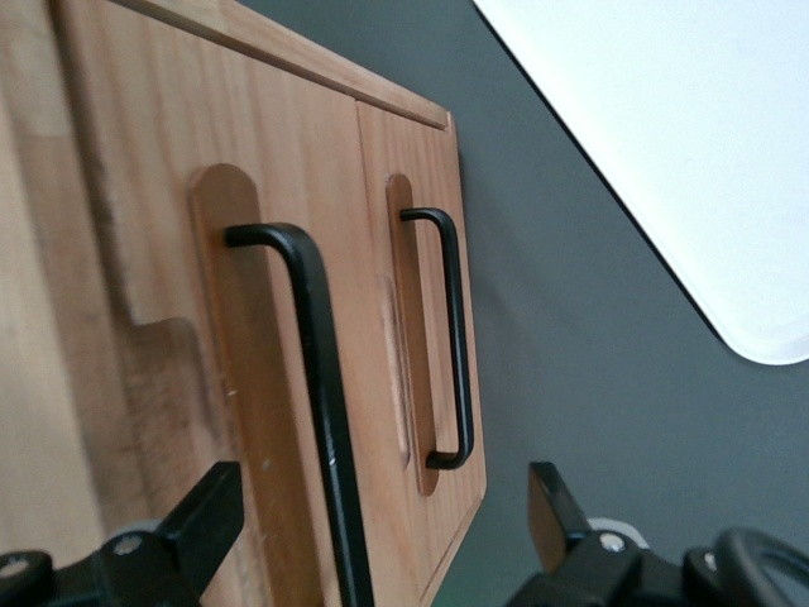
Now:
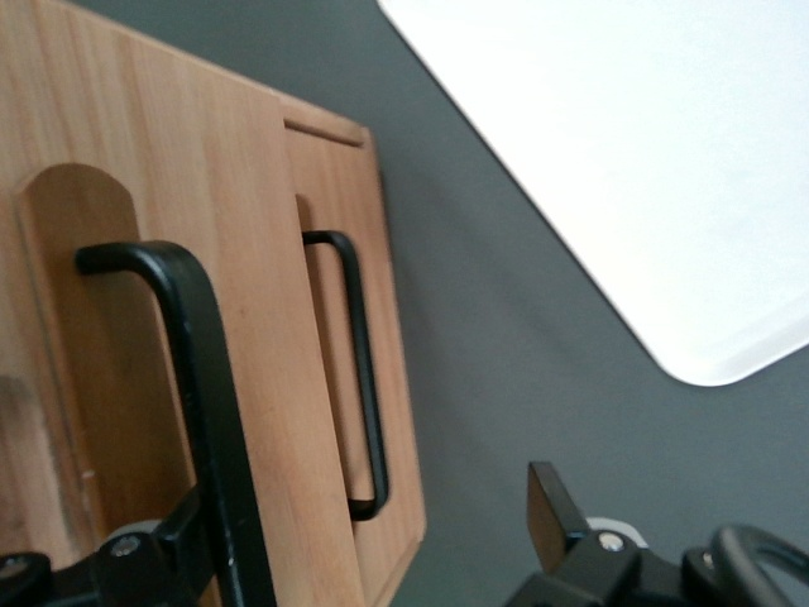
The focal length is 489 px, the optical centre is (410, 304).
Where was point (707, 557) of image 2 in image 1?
on the gripper
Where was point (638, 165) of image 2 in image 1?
[716, 152]
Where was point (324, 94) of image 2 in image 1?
[409, 78]
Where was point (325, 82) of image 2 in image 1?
[411, 68]
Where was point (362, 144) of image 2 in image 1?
[446, 128]
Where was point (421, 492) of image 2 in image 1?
[484, 454]
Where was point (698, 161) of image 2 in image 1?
[777, 149]
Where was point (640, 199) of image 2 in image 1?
[715, 185]
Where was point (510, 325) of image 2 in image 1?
[579, 302]
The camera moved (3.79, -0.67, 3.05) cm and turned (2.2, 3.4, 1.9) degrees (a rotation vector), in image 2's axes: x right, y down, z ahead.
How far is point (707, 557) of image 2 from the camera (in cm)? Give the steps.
Same point in image 1: it moves with the camera, so can't triangulate
Depth ≈ 9.0 cm
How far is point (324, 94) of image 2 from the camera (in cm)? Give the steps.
Same point in image 1: (409, 78)
Lens distortion: small
Without the rotation = (409, 78) rotated by (-2.2, -3.4, -1.9) degrees = (373, 101)
Shift in x = 373 − 324 = 49 px
Pixels from centre = 373 − 410 = -37 px
Depth = (focal length × move right − pixels from centre × move ahead) / shift = (489 × 3.79 − (-37) × 3.05) / 49 = (1853.31 − (-112.85)) / 49 = 1966.16 / 49 = 40.1 cm
